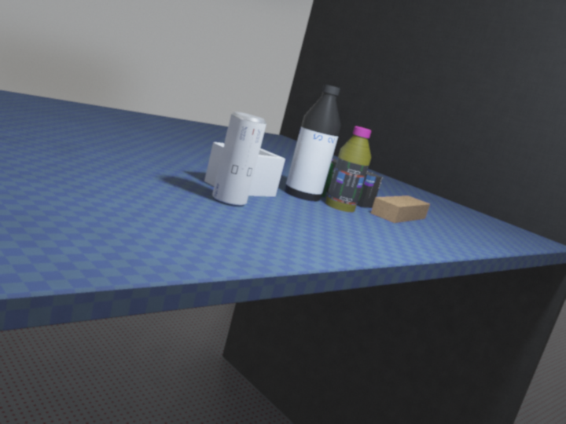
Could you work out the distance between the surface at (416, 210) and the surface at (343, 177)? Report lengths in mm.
181
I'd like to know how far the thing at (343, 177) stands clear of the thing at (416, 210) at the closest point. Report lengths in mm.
33
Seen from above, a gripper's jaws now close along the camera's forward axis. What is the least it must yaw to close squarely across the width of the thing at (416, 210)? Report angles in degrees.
52
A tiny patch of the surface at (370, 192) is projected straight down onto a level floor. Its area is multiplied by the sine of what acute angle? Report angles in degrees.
1
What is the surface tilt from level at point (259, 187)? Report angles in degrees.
90
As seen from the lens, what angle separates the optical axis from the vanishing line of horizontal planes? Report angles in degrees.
14
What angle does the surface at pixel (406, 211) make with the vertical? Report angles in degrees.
0
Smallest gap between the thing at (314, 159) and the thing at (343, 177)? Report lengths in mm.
11
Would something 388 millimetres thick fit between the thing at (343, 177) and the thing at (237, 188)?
No
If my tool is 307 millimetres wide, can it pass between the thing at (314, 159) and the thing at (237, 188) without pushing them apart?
No
